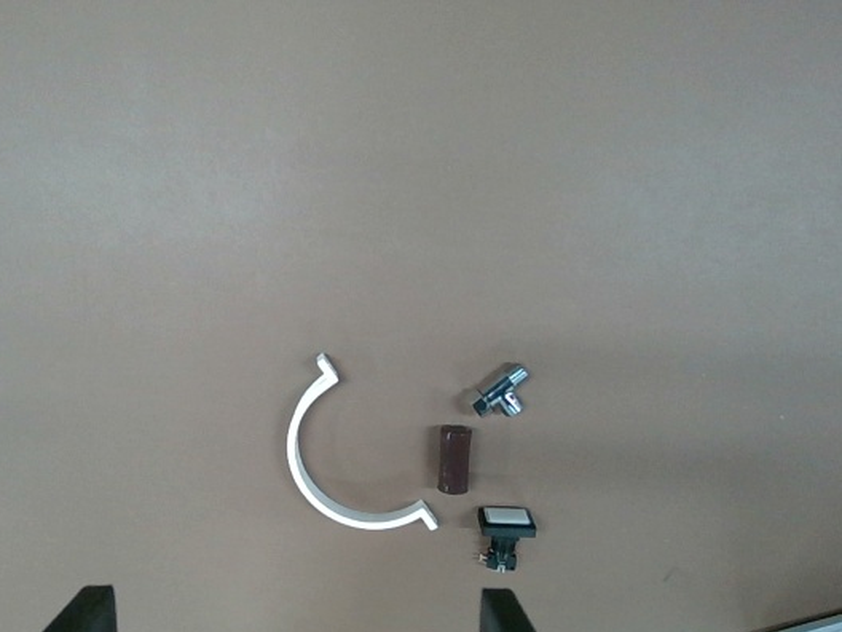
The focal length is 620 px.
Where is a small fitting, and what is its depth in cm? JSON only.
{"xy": [496, 398], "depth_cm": 56.9}
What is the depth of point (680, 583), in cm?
61.6
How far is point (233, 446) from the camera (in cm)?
60.8
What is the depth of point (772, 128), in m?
0.525
